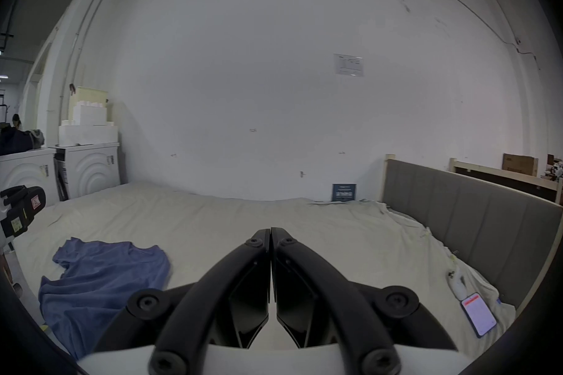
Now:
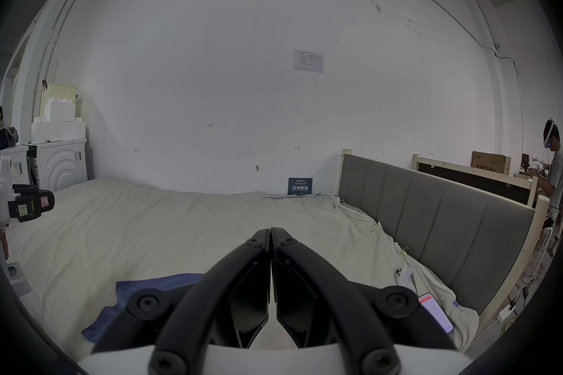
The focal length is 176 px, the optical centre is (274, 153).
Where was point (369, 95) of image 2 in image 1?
[408, 98]
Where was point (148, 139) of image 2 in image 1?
[187, 144]
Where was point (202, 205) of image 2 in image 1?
[248, 212]
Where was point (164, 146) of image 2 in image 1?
[204, 151]
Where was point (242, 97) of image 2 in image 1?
[285, 101]
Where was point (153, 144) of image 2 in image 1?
[192, 150]
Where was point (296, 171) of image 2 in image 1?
[339, 177]
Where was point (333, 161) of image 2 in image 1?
[376, 167]
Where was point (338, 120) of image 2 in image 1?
[380, 125]
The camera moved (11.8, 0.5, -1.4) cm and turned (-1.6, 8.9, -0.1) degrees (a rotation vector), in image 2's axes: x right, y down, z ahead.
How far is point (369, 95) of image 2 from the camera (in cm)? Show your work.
Match in image 1: (408, 98)
Lens distortion: too large to triangulate
Depth ≈ 122.4 cm
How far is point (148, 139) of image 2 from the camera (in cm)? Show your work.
Match in image 1: (187, 144)
Lens distortion: too large to triangulate
Depth ≈ 111.3 cm
